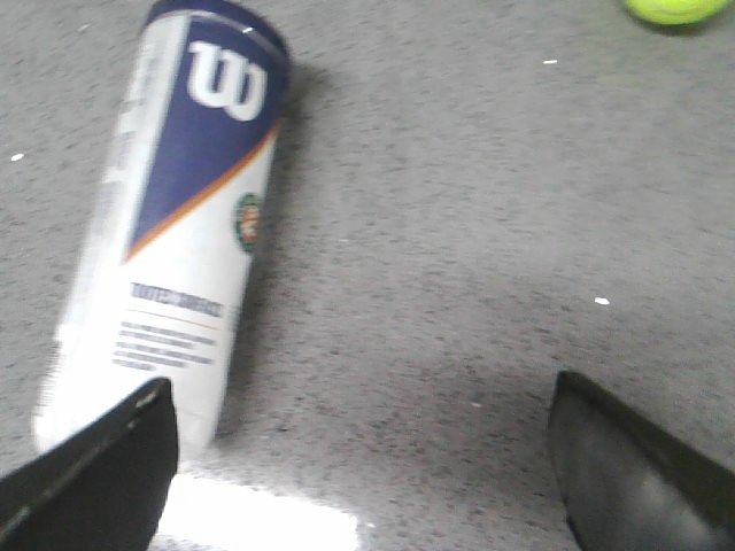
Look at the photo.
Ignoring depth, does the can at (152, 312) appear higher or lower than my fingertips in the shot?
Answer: higher
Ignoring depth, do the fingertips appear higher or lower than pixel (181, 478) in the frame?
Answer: higher
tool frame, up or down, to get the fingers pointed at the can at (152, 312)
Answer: down
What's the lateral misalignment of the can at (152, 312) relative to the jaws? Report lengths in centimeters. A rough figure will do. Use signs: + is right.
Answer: -9
